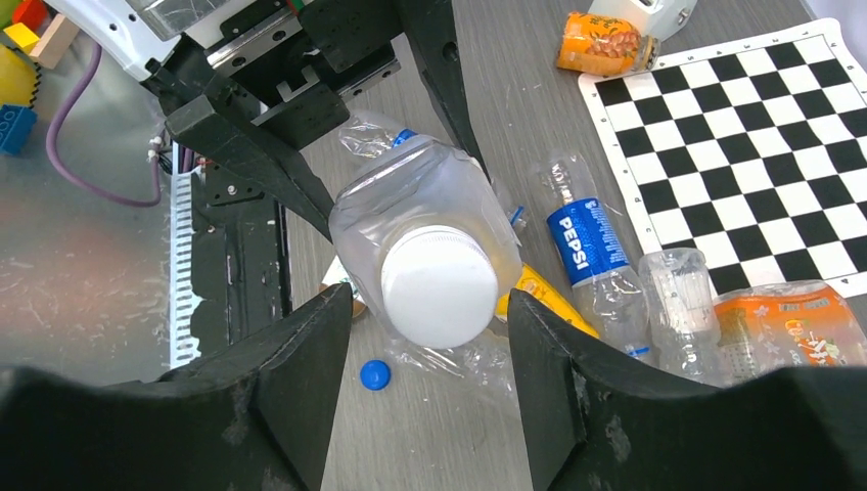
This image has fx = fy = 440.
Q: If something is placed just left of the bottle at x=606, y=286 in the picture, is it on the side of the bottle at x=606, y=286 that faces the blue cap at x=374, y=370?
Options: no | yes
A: yes
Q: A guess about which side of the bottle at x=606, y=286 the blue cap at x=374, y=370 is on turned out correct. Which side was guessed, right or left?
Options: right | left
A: left
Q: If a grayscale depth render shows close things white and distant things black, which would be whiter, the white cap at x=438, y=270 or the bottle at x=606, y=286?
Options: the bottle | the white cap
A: the white cap
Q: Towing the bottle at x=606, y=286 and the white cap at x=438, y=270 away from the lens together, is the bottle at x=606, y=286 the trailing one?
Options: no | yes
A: no
